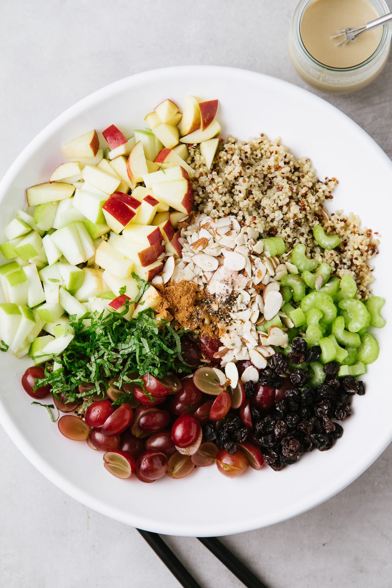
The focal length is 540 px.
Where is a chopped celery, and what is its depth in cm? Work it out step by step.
Pixel: (319, 304)
Endpoints: (304, 297), (335, 314)
Size in the image = √((335 − 304)² + (314 − 297)²) = 35 px
Actual size ≈ 2.3 cm
Distance = focal length × actual size / size in the image = 540 × 2.3 / 35 = 35.5 cm
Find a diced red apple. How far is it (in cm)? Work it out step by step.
Pixel: (136, 164)
Endpoints: (134, 185), (138, 141)
Size in the image = √((138 − 134)² + (185 − 141)²) = 44 px
Actual size ≈ 2.9 cm
Distance = focal length × actual size / size in the image = 540 × 2.9 / 44 = 35.6 cm
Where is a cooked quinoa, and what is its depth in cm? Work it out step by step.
Pixel: (281, 203)
Endpoints: (191, 146), (371, 257)
Size in the image = √((371 − 191)² + (257 − 146)²) = 211 px
Actual size ≈ 14.5 cm
Distance = focal length × actual size / size in the image = 540 × 14.5 / 211 = 37.1 cm
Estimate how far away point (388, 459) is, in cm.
40.3
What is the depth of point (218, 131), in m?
0.37
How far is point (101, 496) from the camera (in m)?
0.34
